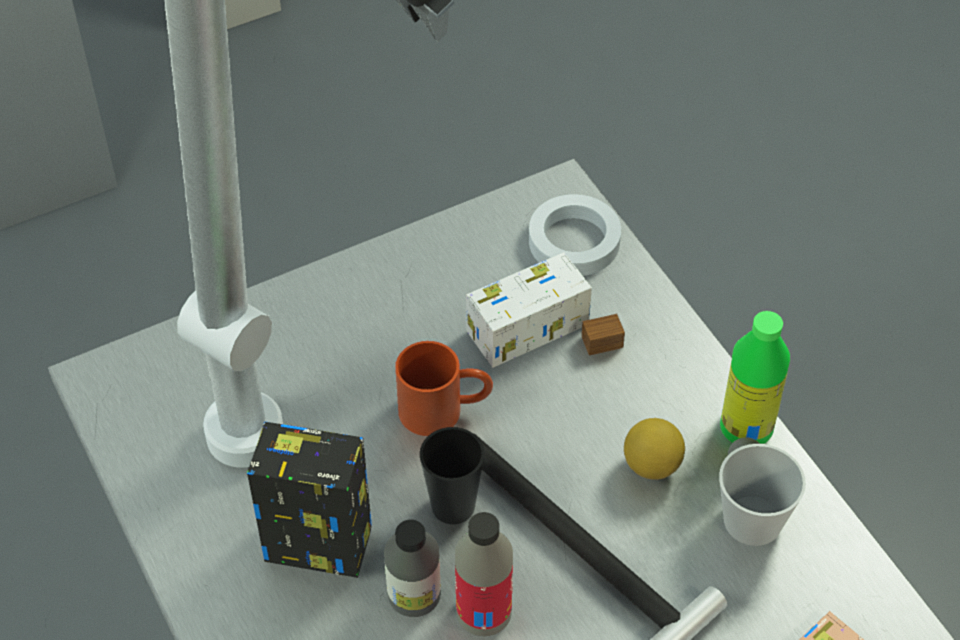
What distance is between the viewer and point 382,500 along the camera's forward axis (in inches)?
73.12

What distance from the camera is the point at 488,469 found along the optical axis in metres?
1.859

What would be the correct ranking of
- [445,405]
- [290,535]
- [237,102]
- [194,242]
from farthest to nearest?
[237,102] > [445,405] > [290,535] > [194,242]

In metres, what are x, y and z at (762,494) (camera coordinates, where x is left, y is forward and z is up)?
(-0.304, 1.849, -0.188)

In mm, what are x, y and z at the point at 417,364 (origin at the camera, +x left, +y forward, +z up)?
(70, 1913, -50)

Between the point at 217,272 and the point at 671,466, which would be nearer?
the point at 217,272

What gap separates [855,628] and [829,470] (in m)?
1.094

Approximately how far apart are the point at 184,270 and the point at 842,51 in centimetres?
139.2

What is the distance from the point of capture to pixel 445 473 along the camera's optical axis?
1.843 m

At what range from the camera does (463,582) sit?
168.6 centimetres

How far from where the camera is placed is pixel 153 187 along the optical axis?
10.619 feet

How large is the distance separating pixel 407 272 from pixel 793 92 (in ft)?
5.113

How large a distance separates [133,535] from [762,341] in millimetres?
696

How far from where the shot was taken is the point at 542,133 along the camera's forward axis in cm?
332.3

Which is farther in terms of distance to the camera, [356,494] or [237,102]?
[237,102]

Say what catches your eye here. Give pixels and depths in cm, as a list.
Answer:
- ball [654,448]: 182.5 cm
- box [528,309]: 193.4 cm

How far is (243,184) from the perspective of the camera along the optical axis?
324.1cm

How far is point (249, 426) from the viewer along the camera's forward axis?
1855 mm
